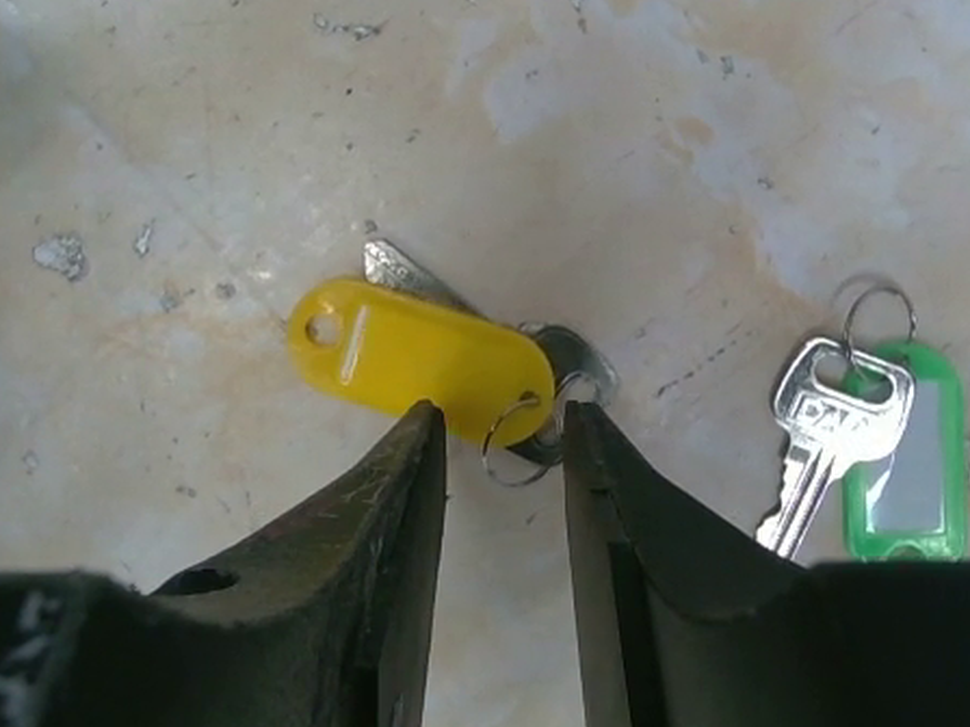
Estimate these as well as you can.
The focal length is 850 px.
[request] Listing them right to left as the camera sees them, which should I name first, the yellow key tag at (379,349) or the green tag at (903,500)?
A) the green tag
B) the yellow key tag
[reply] A)
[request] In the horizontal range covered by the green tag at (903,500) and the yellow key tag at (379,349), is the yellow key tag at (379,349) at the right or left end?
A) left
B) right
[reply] A)
